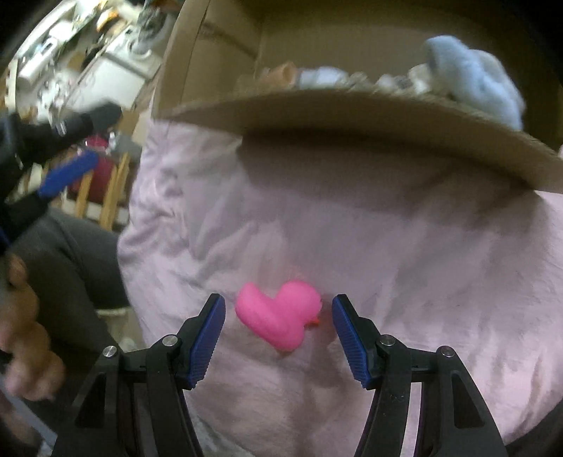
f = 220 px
Tell me the distance between the camera and the pink duck at (278, 315).
A) 10.7 centimetres B) 5.4 centimetres C) 7.6 centimetres

A

Tell me the distance between the camera and the spot at (290, 293).
A) 11.8 centimetres B) 2.7 centimetres C) 4.4 centimetres D) 7.2 centimetres

A

Tell me the distance between the camera and the spot at (380, 208).
A) 20.5 centimetres B) 7.5 centimetres C) 4.6 centimetres D) 12.4 centimetres

D

Tell me the distance between the camera and the spot at (299, 375).
A) 8.5 centimetres B) 12.3 centimetres C) 17.7 centimetres

B

Tell me the distance between the camera and the spot at (110, 197).
A) 190.3 centimetres B) 104.6 centimetres

B

Tell me the distance between the camera and the spot at (231, 316).
A) 27.8 centimetres B) 15.3 centimetres

B

